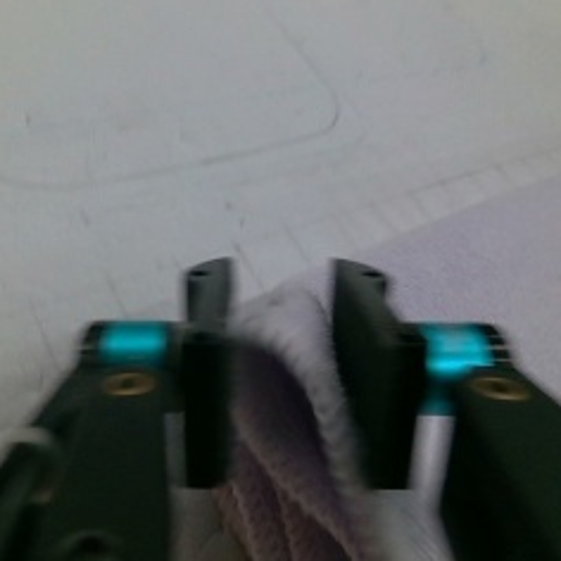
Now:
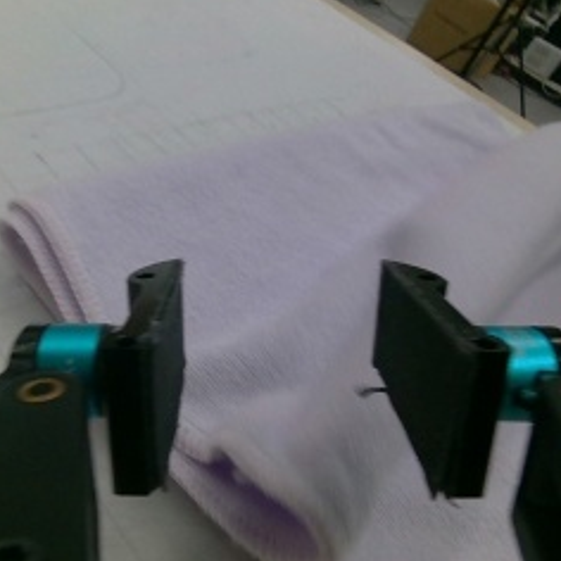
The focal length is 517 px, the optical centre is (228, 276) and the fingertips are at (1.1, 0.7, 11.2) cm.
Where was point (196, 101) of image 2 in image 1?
[430, 140]
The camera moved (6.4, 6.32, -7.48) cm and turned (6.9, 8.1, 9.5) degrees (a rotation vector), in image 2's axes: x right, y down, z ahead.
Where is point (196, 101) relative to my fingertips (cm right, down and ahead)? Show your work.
Match in image 1: (430, 140)
Lens distortion: small
Without the rotation = (430, 140) rotated by (-6.9, -8.1, -9.5) degrees = (328, 185)
Disparity in x = 328 - 196 = 132 px
Pixels from centre = 328 - 228 = 100 px
Depth = (focal length * move right - pixels from centre * move ahead) / disparity = (517 * 6.4 - 100 * (-7.48)) / 132 = (3308.8 - (-748)) / 132 = 4056.8 / 132 = 30.7 cm
Right of the camera = (x - centre x) * depth / focal length = (196 - 228) * 30.7 / 517 = -1.9 cm
Down from the camera = (y - centre y) * depth / focal length = (101 - 276) * 30.7 / 517 = -10.4 cm
Offset = (right, down, depth) - fingertips = (-1.9, -10.4, 30.7) - (1.1, 0.7, 11.2) = (-3.0, -11.1, 19.5) cm
Would closing now pinch that exact spot? no
